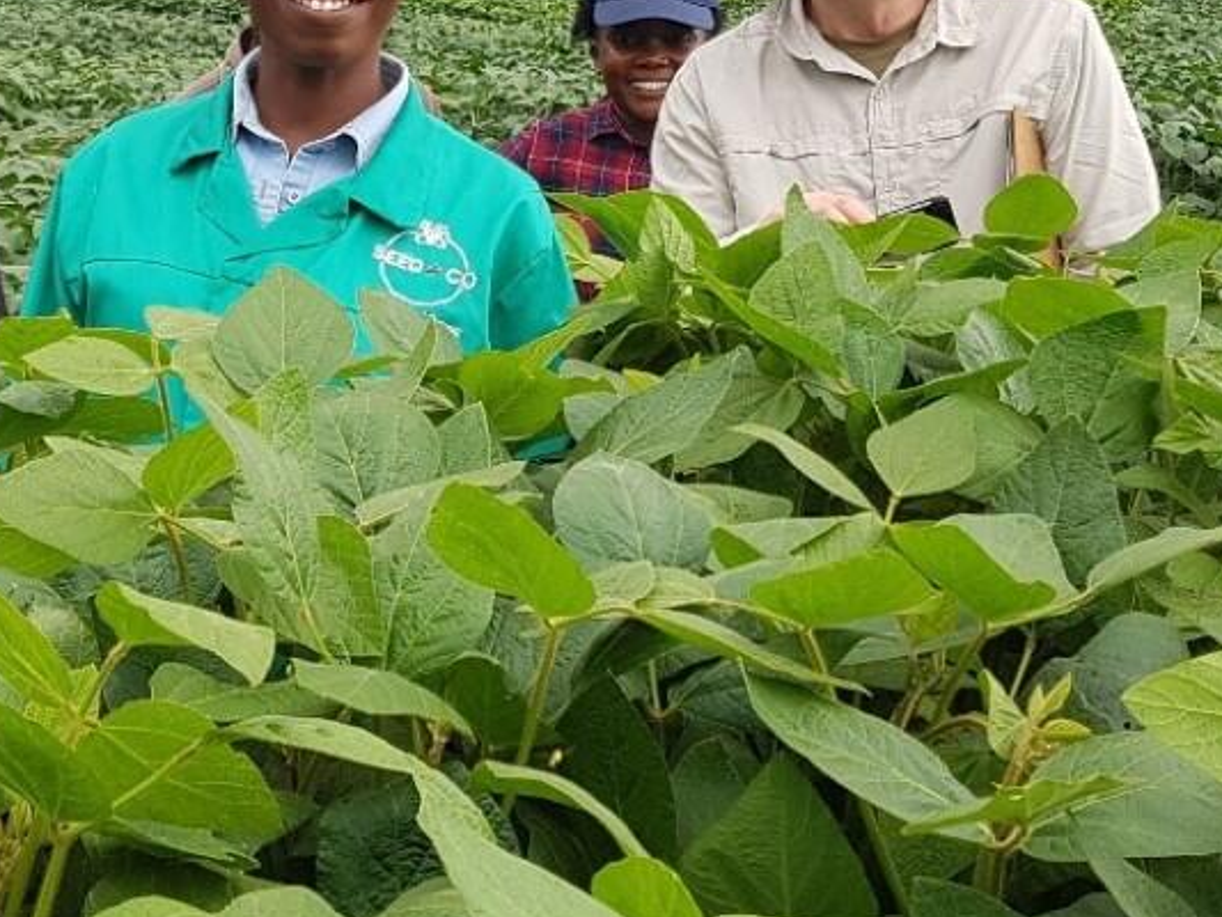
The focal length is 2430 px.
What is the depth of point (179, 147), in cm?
200.9
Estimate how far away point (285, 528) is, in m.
0.87
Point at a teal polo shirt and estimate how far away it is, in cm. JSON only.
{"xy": [335, 237], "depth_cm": 193.7}
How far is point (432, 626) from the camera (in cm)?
85.9
